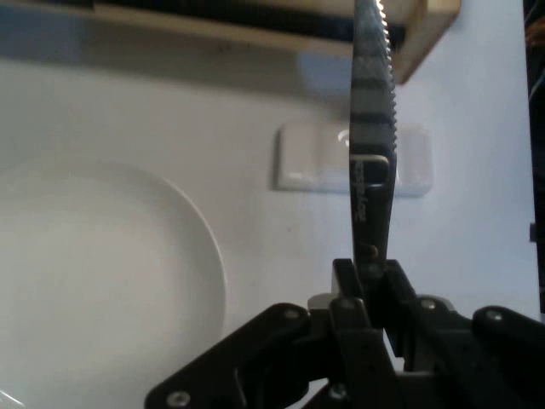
| distance from camera to the wooden drawer located at 425,33 (m) | 0.270 |
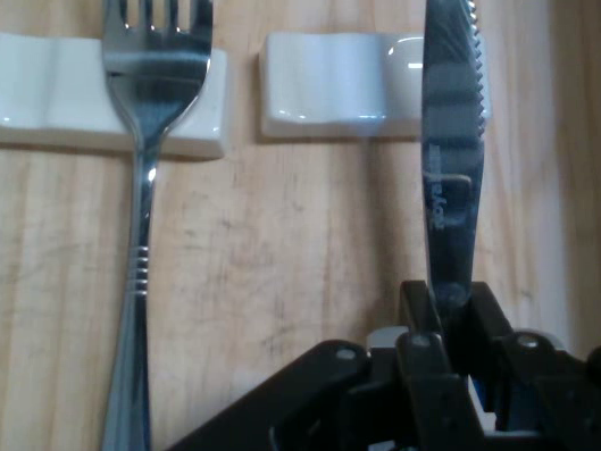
| distance from camera to the steel fork located at 152,94 (m) | 0.214 |
